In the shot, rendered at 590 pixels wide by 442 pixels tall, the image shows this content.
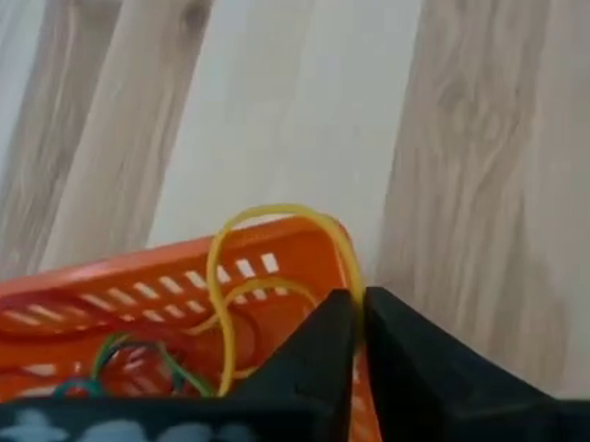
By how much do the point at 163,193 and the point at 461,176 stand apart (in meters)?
0.114

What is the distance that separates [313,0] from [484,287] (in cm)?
13.2

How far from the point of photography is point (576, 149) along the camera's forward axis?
0.521 feet

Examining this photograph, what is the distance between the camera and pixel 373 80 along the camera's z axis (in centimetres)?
18.1

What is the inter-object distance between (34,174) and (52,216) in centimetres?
2.2

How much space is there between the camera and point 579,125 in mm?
160

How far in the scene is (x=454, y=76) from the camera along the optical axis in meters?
0.174

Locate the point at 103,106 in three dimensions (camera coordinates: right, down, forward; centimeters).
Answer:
(-8.1, -4.9, 20.4)

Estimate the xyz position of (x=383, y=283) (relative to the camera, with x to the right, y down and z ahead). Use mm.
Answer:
(31, 22, 163)

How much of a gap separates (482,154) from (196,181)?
0.354ft

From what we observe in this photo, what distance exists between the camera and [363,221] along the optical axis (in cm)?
16.9

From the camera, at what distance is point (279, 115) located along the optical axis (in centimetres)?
18.6

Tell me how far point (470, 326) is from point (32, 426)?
14.3cm

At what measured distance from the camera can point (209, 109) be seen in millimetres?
193

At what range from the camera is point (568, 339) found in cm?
14.6

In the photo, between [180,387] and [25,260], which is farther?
[25,260]

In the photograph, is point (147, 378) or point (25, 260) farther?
point (25, 260)

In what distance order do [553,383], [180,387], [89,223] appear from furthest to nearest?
[89,223] → [180,387] → [553,383]

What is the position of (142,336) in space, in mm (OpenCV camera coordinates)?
(-53, 41, 166)

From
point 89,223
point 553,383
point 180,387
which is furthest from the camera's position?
point 89,223

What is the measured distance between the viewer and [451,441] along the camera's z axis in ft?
0.182

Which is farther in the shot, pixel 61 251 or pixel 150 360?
pixel 61 251
